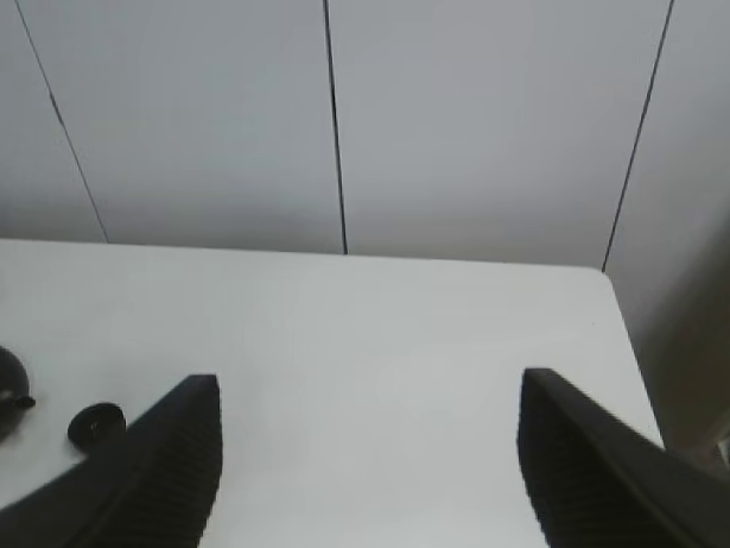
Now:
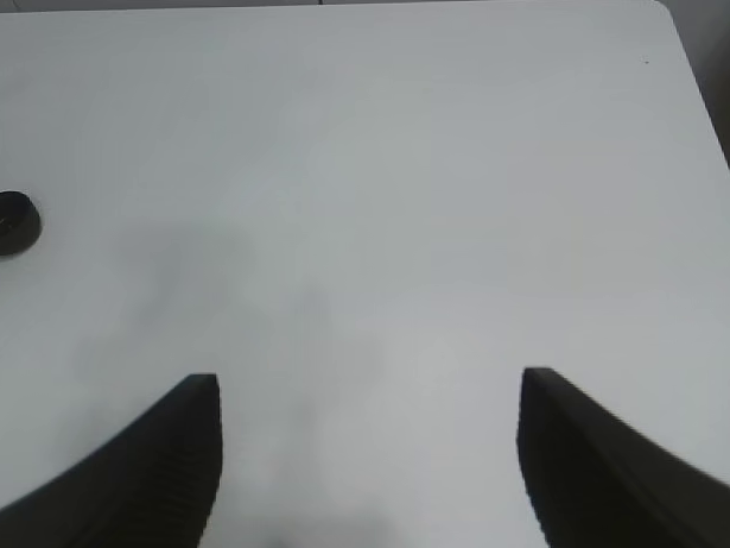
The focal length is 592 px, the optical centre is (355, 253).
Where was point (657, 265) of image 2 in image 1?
hidden
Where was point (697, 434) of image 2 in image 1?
out of view
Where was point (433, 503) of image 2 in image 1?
out of view
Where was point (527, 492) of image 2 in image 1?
on the gripper
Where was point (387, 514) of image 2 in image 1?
out of view
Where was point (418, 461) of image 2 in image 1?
out of view
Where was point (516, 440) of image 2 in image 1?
on the gripper
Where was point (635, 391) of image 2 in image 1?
out of view
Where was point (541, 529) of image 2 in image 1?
on the gripper
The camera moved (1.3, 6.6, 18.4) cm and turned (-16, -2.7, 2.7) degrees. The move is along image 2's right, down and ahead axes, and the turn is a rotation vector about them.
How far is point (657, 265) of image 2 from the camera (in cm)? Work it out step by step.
In image 1: hidden, so can't triangulate
Depth by eye ≈ 41.2 cm
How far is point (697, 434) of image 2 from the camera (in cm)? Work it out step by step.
In image 1: out of view, so can't triangulate
Depth by eye ≈ 34.5 cm
